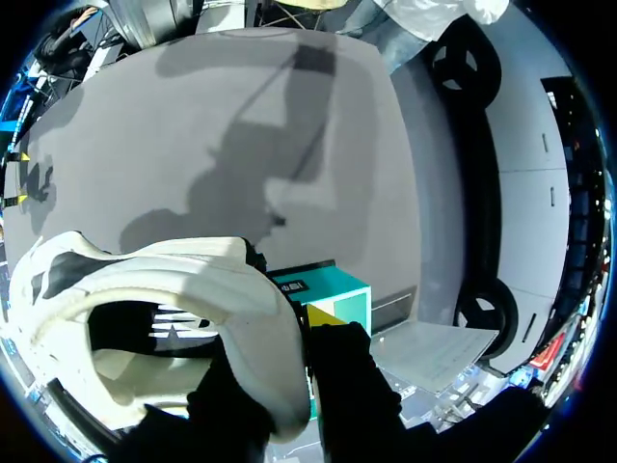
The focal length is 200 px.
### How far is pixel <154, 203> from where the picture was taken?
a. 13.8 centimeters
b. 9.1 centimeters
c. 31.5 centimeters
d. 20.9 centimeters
c.

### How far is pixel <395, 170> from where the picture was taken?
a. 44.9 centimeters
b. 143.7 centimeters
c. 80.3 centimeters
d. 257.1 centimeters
a.

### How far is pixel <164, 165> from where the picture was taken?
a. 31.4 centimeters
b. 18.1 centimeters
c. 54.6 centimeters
a.

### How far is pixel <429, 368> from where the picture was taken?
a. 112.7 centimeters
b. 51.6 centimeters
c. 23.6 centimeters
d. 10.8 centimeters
c.

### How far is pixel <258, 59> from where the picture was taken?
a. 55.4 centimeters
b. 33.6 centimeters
b.

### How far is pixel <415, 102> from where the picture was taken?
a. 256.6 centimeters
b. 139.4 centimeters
b.

